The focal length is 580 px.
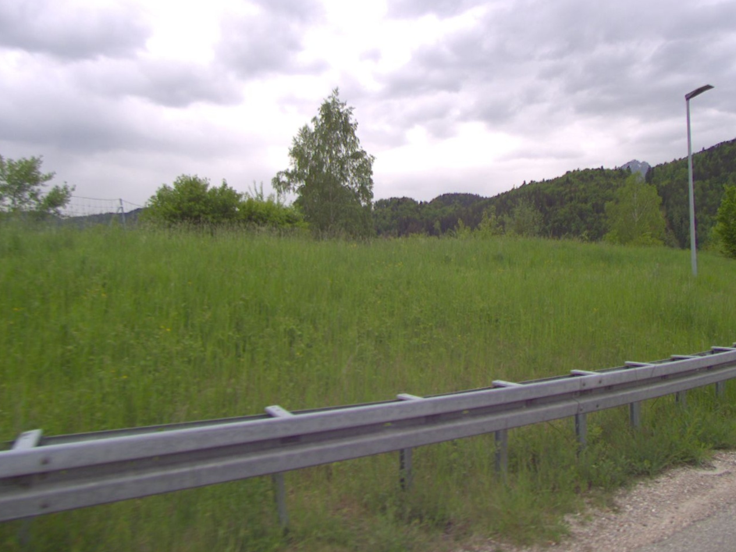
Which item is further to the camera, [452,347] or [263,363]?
[452,347]

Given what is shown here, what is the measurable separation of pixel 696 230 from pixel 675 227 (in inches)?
1677

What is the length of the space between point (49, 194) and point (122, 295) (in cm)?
848

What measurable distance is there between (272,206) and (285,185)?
19.7 m

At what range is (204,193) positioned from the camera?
17782 millimetres

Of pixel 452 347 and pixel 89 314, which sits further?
pixel 452 347

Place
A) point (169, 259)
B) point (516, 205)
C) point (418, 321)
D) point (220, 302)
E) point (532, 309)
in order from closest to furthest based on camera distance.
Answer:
point (220, 302) → point (418, 321) → point (169, 259) → point (532, 309) → point (516, 205)

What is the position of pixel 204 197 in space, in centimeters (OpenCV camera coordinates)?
(-507, -235, 1802)

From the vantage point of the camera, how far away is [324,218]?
123ft

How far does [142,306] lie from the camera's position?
20.7ft

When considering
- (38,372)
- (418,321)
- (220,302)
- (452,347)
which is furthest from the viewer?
(418,321)

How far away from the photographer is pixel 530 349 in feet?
25.4

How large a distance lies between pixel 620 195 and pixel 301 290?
174 feet

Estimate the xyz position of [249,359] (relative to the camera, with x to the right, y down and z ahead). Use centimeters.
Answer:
(-123, 84, 605)

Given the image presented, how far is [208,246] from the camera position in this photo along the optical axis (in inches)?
401

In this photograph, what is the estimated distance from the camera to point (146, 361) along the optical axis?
220 inches

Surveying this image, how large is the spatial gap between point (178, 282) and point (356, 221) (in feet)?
97.9

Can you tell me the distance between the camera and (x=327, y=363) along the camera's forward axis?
642cm

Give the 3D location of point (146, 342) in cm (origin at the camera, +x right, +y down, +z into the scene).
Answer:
(-223, 65, 584)

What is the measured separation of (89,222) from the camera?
1055cm

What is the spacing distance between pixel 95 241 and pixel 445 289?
18.9ft

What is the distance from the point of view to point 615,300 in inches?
416

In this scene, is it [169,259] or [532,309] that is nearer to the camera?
[169,259]
